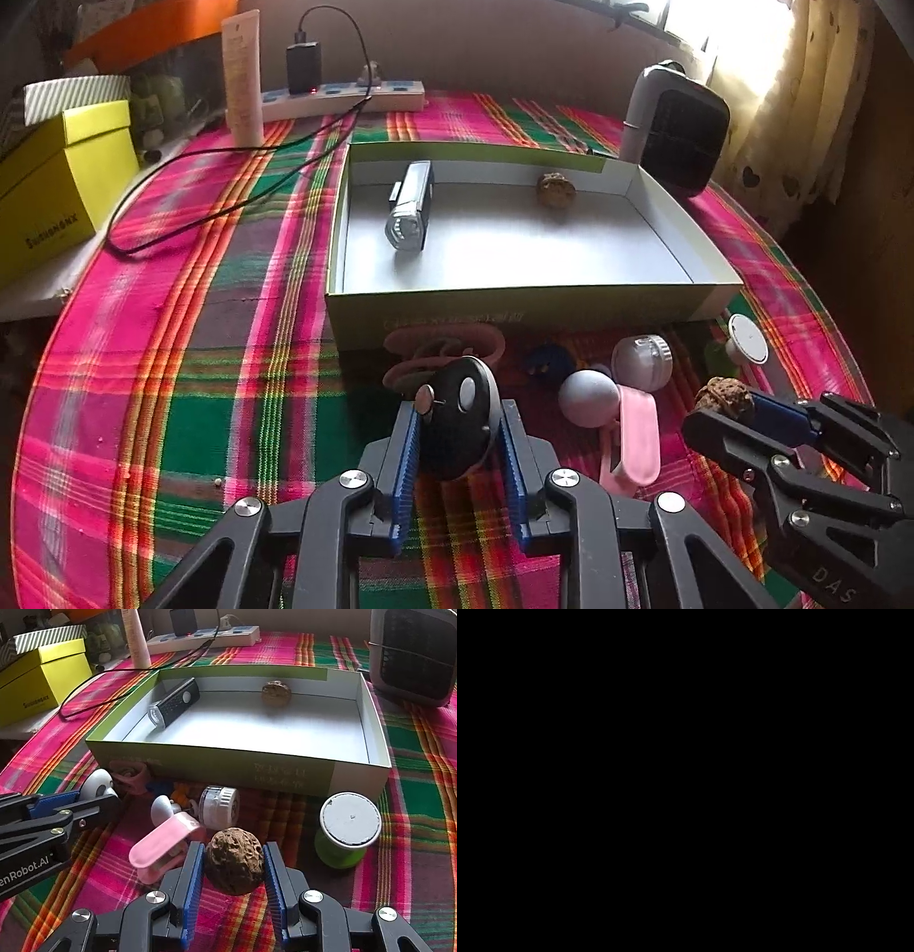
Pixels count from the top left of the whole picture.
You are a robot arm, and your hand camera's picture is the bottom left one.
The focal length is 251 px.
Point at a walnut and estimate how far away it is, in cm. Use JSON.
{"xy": [235, 864], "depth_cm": 10.0}
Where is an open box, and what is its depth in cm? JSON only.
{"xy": [241, 759], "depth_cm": 15.8}
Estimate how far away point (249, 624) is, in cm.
53.8
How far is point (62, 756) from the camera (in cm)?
25.3
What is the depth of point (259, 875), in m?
0.10
